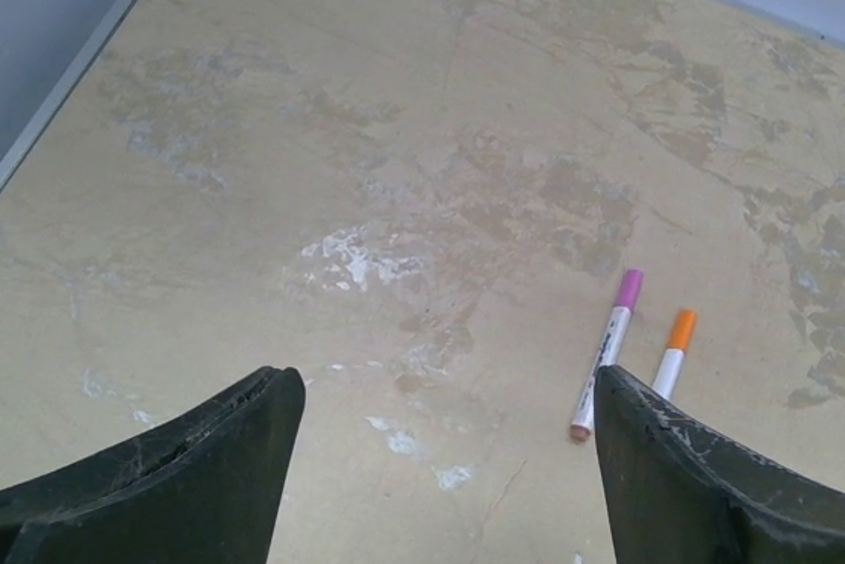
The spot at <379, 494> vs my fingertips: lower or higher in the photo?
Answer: The spot at <379, 494> is lower in the photo.
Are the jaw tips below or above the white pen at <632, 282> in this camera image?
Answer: In the camera image, the jaw tips are below the white pen at <632, 282>.
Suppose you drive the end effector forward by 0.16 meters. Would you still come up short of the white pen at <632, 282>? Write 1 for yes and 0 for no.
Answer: 1
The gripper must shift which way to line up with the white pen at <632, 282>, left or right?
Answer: Should be right.
